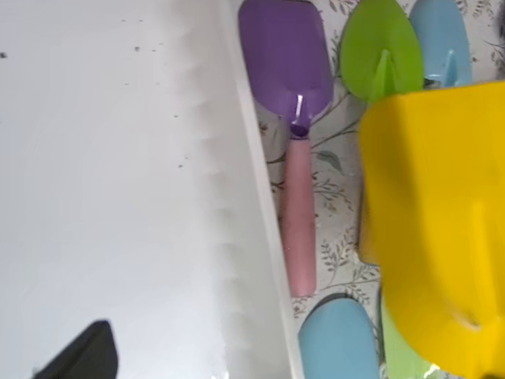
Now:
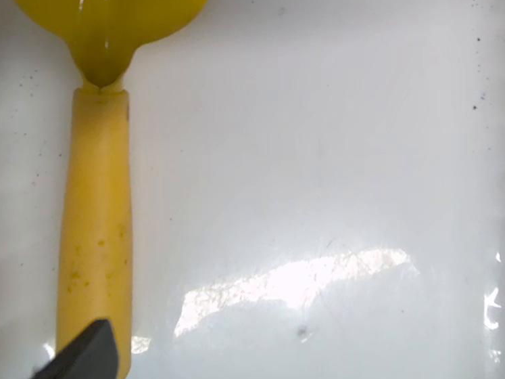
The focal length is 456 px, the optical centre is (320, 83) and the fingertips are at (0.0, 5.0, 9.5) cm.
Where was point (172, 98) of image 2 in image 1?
out of view
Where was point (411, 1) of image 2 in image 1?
[114, 97]
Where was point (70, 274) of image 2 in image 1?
out of view
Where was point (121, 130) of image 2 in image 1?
out of view
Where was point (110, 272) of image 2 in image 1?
out of view
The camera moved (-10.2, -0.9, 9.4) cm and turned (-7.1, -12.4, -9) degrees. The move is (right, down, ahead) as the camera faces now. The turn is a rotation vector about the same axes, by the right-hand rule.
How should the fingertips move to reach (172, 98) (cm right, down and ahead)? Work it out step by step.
Match in image 1: out of view, so can't triangulate
Estimated depth ≈ 17.6 cm
Right of the camera = (x - centre x) * depth / focal length = (172 - 320) * 17.6 / 456 = -5.7 cm
Down from the camera = (y - centre y) * depth / focal length = (98 - 83) * 17.6 / 456 = 0.6 cm
Offset = (right, down, depth) - fingertips = (-5.7, 0.6, 17.6) - (0.0, 5.0, 9.5) = (-5.7, -4.4, 8.1) cm
Would the fingertips close on that exact spot? no
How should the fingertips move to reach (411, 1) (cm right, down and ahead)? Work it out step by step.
Match in image 1: (114, 97)
Lens distortion: small
With the camera's turn undone = (114, 97) rotated by (7.1, 12.4, 9) degrees = (227, 18)
Parallax in x = 227 - 411 = -184 px
Pixels from centre = 227 - 320 = -93 px
Depth = (focal length * move right - pixels from centre * move ahead) / parallax = (456 * (-10.2) - (-93) * 9.4) / (-184) = (-4651.2 - (-874.2)) / (-184) = -3777 / (-184) = 20.5 cm
Right of the camera ≈ 4.1 cm
Down from the camera ≈ -3.5 cm
Offset = (right, down, depth) - fingertips = (4.1, -3.5, 20.5) - (0.0, 5.0, 9.5) = (4.1, -8.5, 11.0) cm
Would the fingertips close on that exact spot? no
